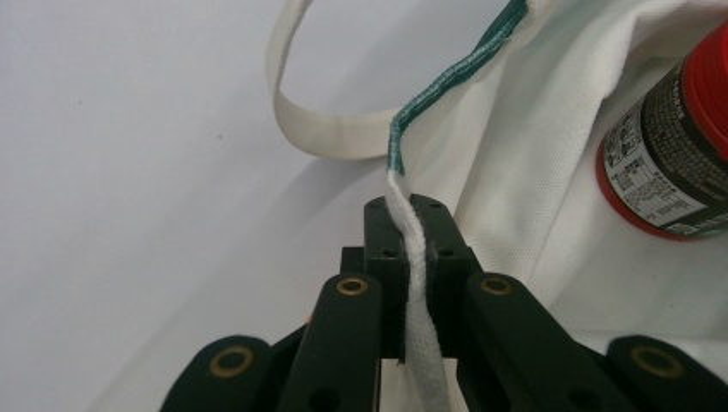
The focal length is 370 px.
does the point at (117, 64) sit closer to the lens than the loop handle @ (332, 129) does nope
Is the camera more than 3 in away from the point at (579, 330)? yep
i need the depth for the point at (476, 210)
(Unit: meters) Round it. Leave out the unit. 0.15
